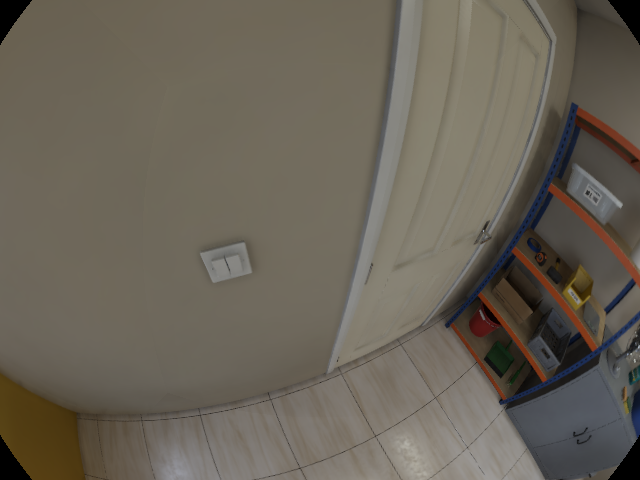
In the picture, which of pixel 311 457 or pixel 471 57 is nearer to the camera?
pixel 471 57

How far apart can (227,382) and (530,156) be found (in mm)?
1805

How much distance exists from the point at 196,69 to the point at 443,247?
907mm

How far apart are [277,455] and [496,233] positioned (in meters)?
1.870

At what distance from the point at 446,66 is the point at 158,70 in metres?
0.485

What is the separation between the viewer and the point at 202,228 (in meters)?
0.340

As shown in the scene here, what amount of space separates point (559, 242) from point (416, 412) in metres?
1.499

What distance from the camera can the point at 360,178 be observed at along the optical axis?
41.1cm

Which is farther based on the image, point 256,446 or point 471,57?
point 256,446

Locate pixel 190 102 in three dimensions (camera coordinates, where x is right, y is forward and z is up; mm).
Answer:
(-163, 214, 173)

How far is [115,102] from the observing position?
0.526 ft

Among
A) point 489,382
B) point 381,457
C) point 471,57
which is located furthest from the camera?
point 489,382

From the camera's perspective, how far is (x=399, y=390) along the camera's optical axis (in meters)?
1.230

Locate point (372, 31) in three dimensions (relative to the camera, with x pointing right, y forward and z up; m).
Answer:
(0.078, 0.228, 0.310)

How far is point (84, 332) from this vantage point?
332mm

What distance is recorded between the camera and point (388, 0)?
192 mm

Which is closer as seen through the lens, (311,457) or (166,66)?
(166,66)

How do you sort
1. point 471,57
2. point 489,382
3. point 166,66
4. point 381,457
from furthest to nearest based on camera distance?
point 489,382, point 381,457, point 471,57, point 166,66

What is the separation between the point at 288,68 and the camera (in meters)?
0.236

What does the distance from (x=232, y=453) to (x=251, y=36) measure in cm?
173.8

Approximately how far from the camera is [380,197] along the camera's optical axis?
1.461ft

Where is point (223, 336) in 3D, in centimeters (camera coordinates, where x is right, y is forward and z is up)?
(-27.9, 57.2, -27.9)

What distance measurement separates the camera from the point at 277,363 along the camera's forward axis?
2.867 ft
